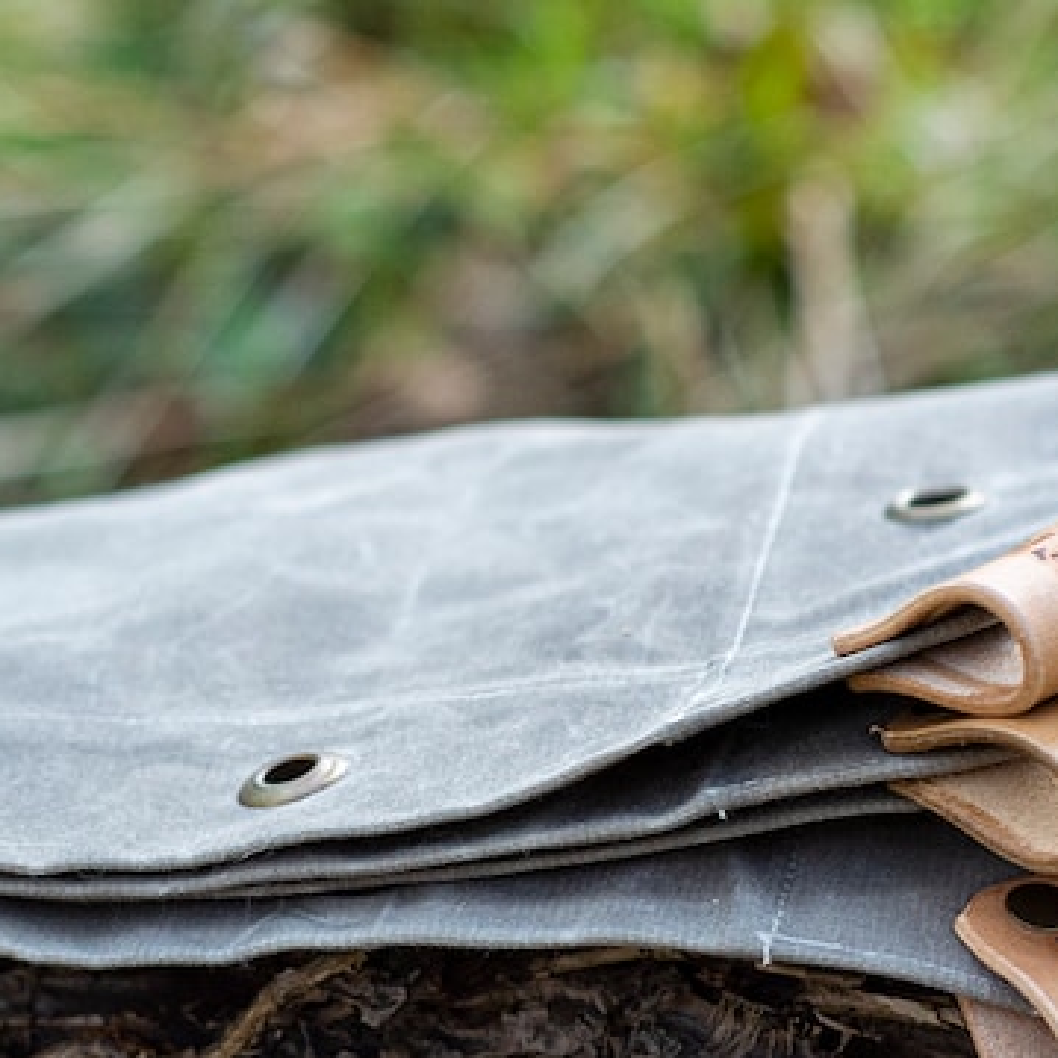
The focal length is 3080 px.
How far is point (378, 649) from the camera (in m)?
0.492
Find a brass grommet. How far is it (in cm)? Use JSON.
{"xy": [293, 779], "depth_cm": 45.3}
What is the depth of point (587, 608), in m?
0.478
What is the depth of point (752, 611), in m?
0.461
